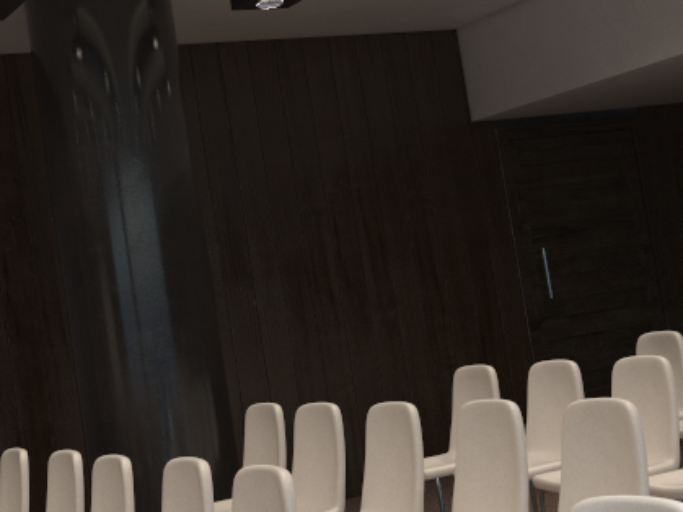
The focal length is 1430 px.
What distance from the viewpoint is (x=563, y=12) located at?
947 cm

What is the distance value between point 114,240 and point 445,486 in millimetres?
3383

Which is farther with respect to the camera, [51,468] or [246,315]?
[246,315]

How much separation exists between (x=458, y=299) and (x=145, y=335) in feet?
11.6

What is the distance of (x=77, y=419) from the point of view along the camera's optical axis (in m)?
8.82

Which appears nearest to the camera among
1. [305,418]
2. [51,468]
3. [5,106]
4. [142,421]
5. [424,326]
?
[51,468]

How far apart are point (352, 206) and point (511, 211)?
1326mm

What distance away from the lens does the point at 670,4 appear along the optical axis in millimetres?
8629

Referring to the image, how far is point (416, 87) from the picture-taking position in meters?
10.3

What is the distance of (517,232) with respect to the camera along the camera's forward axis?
10593 millimetres

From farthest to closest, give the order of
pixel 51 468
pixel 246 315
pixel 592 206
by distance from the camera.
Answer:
pixel 592 206, pixel 246 315, pixel 51 468

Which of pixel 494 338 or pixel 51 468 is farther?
pixel 494 338

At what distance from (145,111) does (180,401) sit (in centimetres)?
150

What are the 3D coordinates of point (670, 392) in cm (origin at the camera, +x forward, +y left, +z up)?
(601, -134, -55)

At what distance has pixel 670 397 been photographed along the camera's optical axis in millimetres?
6009

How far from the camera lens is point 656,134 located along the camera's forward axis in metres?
11.3

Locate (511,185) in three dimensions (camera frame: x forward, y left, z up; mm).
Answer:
(10610, -1240, 528)

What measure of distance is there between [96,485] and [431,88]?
229 inches

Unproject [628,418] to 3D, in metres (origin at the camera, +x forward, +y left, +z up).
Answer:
(4.41, -0.86, -0.48)

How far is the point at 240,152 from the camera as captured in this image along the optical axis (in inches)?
376

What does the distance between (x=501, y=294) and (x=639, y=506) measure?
7.90m

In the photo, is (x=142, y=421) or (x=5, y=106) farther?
(x=5, y=106)

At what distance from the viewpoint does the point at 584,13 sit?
930cm
